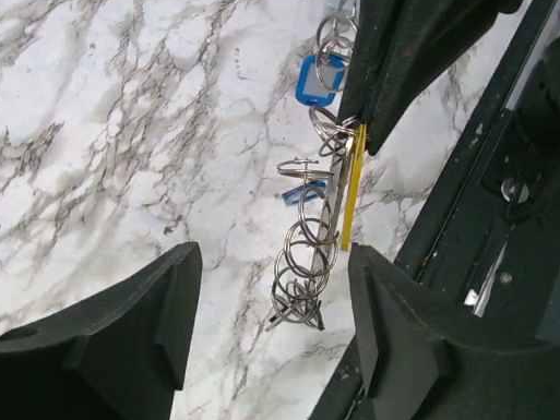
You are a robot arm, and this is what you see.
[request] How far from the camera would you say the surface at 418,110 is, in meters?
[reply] 0.487
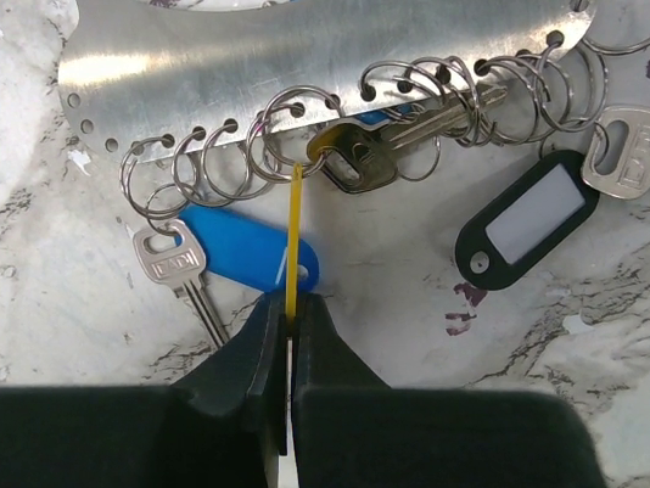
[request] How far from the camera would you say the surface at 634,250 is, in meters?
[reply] 0.141
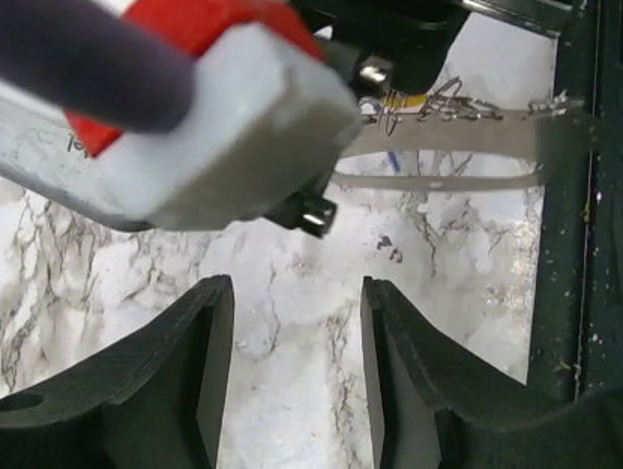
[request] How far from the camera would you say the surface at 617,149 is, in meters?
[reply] 0.370
